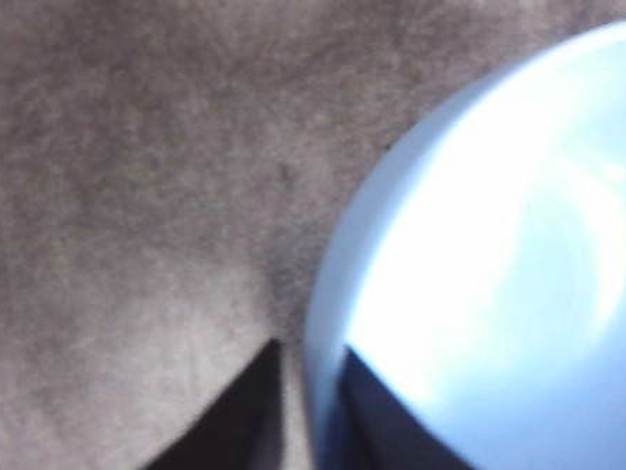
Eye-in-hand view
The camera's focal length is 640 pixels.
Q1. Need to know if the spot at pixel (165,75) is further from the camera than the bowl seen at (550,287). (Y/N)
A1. N

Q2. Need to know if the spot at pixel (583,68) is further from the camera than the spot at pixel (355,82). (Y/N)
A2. N

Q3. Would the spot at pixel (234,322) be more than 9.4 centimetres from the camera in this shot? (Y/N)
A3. Y

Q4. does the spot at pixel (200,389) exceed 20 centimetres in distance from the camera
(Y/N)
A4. N

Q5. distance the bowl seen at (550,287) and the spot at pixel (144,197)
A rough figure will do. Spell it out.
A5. Ten centimetres

